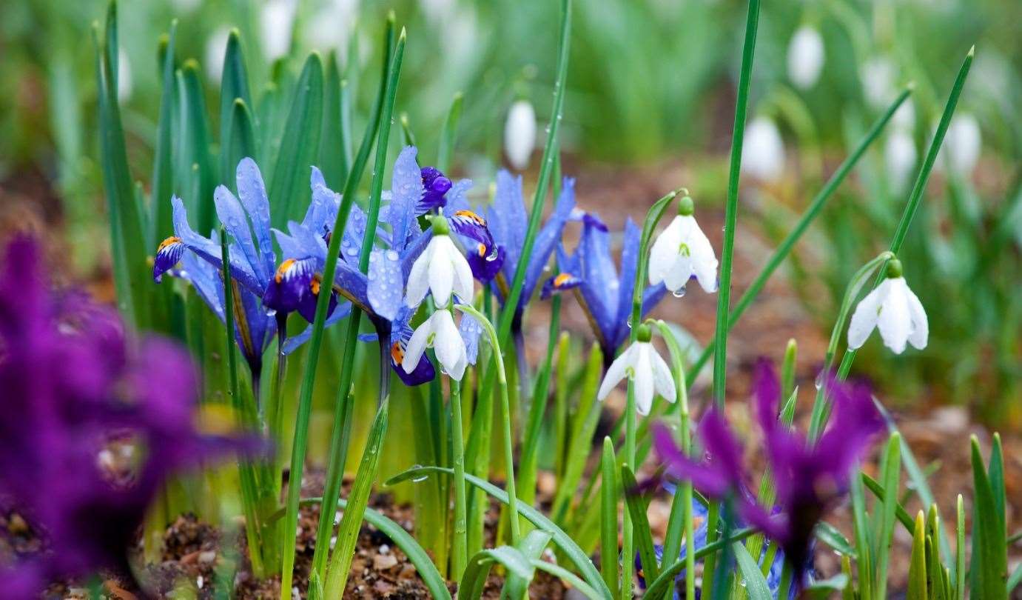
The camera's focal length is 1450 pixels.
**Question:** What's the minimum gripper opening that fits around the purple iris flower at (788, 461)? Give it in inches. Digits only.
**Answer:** 2.1

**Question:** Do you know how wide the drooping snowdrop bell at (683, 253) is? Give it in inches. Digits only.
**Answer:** 0.7

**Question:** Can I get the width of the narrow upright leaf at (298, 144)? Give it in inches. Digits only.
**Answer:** 0.5

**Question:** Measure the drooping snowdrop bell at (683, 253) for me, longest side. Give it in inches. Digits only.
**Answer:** 1.0

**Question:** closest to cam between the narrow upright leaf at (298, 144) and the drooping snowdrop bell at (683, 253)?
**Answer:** drooping snowdrop bell

